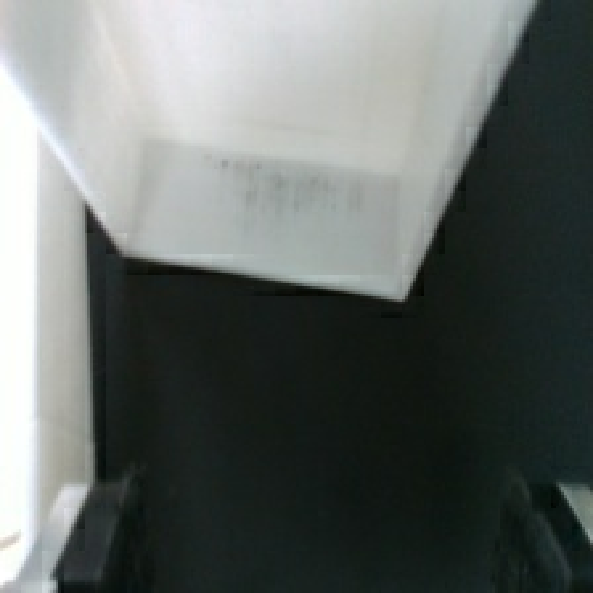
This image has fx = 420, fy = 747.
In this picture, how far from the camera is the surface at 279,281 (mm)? 144mm.
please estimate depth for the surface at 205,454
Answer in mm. 135mm.
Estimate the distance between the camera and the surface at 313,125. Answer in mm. 135mm.
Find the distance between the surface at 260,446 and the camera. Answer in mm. 135mm.
